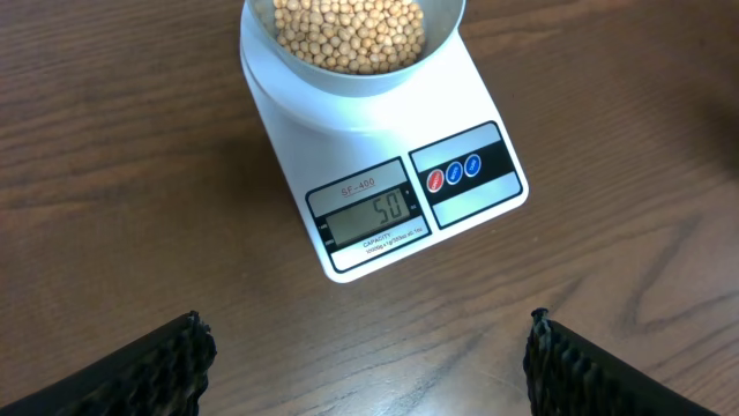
### Measure the width of the display near column 381, row 212 from the image. Report lengths in cm. Use a full sentence.
The display near column 381, row 212 measures 2.0 cm across.

### Which has the larger depth value, the white scale near column 398, row 161 or the bowl near column 352, row 90? Use a full sentence.
Of the two, the white scale near column 398, row 161 and the bowl near column 352, row 90, the farther is the white scale.

### How long is the display near column 381, row 212 please, in cm? Use a full sentence.
A ruler laid along the display near column 381, row 212 would read about 5.1 cm.

